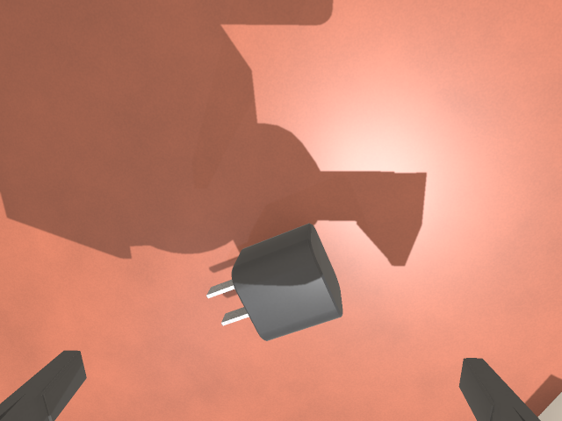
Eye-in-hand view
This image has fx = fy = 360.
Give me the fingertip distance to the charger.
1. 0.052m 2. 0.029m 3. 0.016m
2
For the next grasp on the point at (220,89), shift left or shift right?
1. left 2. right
1
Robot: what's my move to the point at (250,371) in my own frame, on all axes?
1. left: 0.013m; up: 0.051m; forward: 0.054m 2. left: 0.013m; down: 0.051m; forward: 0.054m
2
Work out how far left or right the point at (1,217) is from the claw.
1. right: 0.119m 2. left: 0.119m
2
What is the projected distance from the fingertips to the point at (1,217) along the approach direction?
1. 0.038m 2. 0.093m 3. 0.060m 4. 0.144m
3
